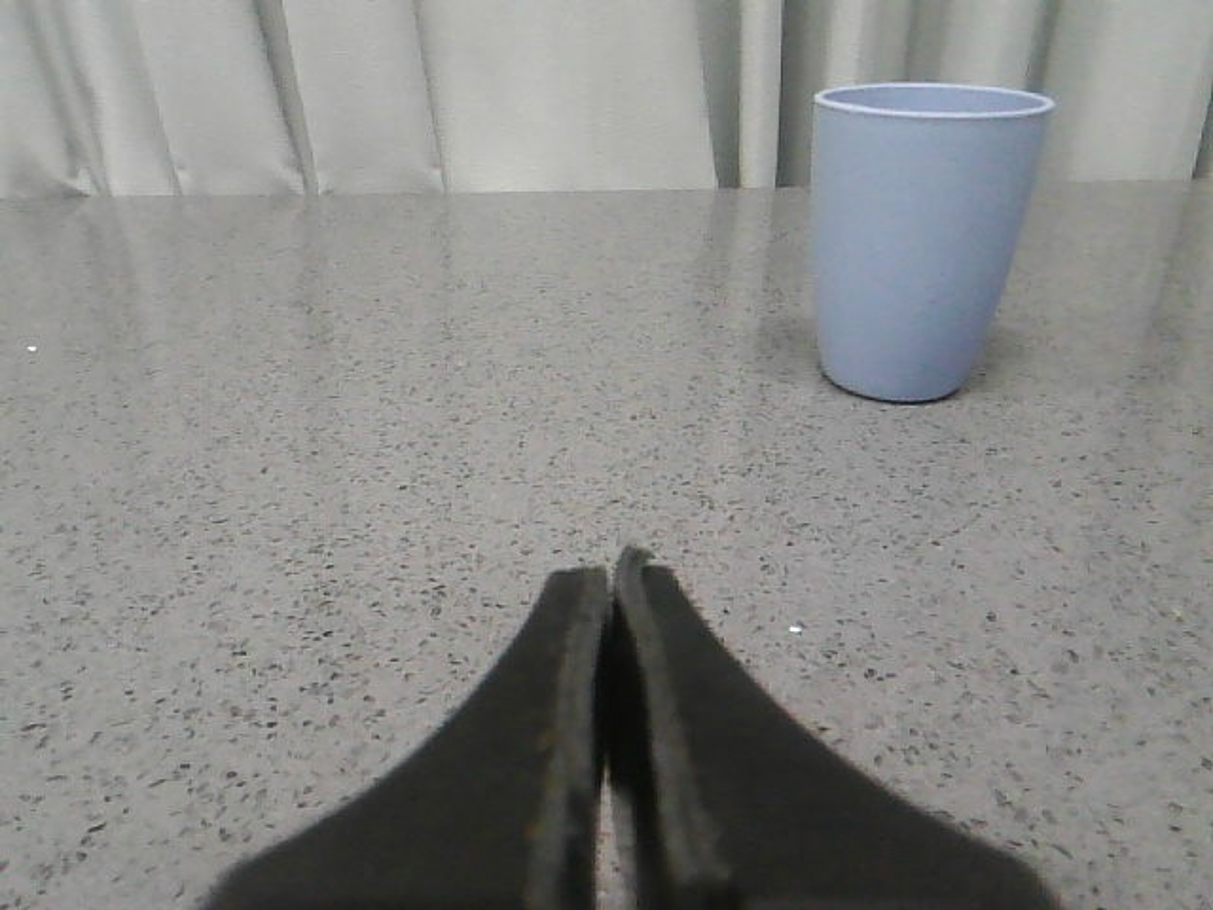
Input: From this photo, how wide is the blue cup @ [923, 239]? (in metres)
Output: approx. 0.069 m
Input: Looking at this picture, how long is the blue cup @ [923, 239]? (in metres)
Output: approx. 0.120 m
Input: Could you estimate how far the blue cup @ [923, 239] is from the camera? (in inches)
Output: approx. 12.2 in
